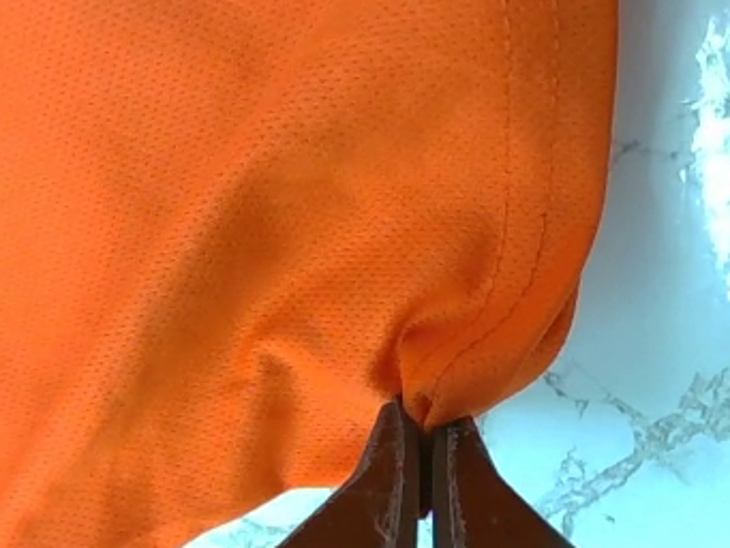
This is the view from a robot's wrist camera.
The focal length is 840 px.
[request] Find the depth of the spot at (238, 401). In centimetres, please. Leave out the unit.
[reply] 16.1
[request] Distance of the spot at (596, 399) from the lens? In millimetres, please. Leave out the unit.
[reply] 150
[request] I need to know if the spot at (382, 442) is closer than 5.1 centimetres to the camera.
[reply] No
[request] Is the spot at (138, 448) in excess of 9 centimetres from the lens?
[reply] Yes
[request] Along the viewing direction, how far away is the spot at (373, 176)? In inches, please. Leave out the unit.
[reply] 5.5
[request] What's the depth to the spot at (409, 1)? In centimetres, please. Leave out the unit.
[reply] 12.9
